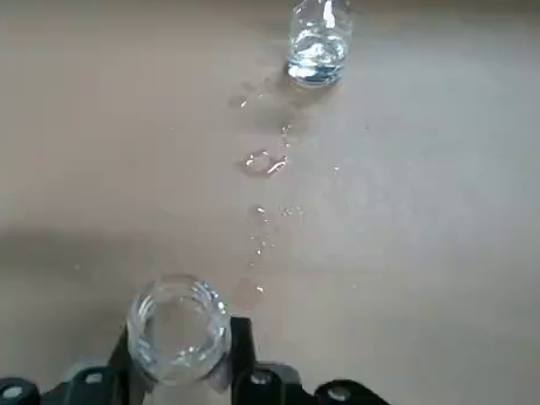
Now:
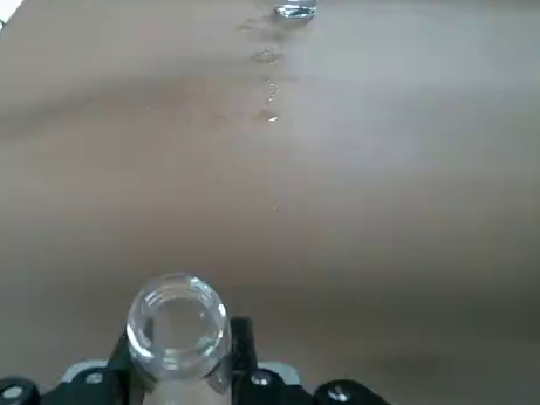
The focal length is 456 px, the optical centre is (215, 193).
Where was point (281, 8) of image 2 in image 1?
[293, 66]
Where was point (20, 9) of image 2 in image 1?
out of view
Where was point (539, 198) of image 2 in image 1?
out of view
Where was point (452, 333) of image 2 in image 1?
out of view
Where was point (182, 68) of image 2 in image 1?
[139, 183]
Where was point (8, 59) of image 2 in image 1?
out of view
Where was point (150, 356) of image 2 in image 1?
moved
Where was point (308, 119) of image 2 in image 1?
[308, 305]
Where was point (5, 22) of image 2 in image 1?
out of view
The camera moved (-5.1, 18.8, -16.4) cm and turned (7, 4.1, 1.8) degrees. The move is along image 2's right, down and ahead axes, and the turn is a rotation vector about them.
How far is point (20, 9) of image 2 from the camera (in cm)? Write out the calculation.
In image 1: out of view, so can't triangulate
Depth by eye ≈ 65.0 cm
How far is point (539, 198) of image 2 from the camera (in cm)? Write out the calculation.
In image 1: out of view, so can't triangulate
Depth by eye ≈ 38.9 cm
